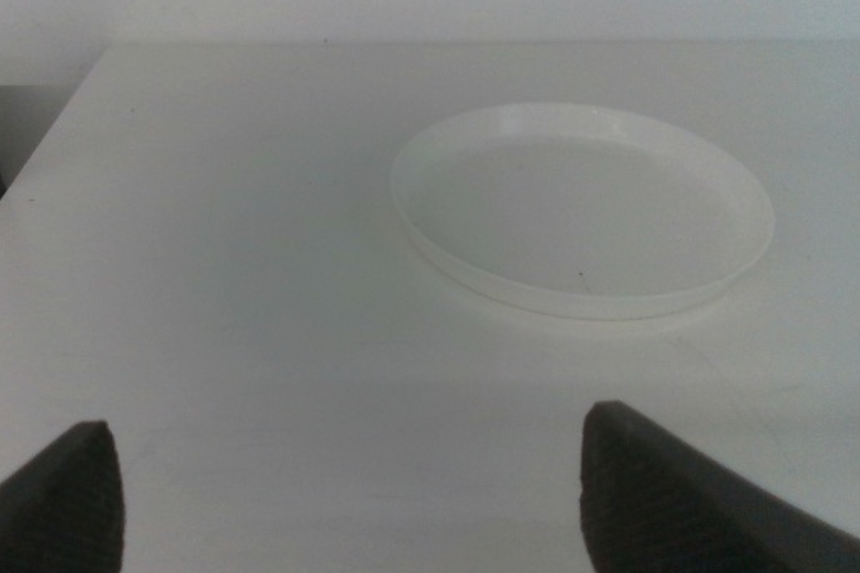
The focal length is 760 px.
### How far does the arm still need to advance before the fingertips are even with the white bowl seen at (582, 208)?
Close to 0.283m.

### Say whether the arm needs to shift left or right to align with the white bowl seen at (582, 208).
Should be right.

